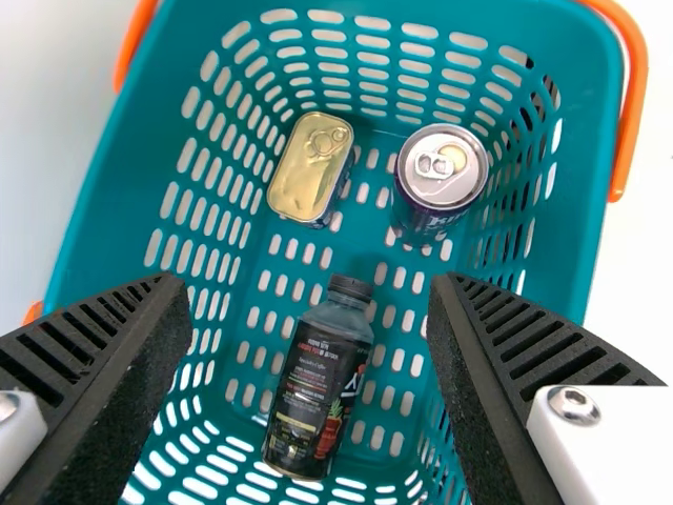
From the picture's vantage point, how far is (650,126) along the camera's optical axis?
28.3cm

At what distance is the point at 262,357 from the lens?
0.399m

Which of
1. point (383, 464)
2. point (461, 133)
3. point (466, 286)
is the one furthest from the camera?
point (383, 464)

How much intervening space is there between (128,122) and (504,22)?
0.233 metres

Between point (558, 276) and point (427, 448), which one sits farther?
point (427, 448)

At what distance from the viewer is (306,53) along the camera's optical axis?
1.085ft

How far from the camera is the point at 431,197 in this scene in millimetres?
249

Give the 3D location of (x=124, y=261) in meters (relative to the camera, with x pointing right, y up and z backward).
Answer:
(-0.130, -0.009, -0.251)

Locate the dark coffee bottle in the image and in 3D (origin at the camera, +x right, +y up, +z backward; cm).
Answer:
(314,396), at (-1.7, -11.6, -31.8)

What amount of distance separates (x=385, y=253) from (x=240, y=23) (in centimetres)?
22.9

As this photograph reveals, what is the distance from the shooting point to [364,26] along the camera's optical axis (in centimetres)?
29.5

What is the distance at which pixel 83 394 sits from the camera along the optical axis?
73mm

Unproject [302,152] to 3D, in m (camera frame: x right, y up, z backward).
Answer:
(-0.031, 0.085, -0.372)

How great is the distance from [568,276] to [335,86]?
0.260m

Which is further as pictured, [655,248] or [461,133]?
[655,248]

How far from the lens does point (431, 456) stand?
0.321 meters

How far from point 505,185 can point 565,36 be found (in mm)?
110

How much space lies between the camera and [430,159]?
0.821ft
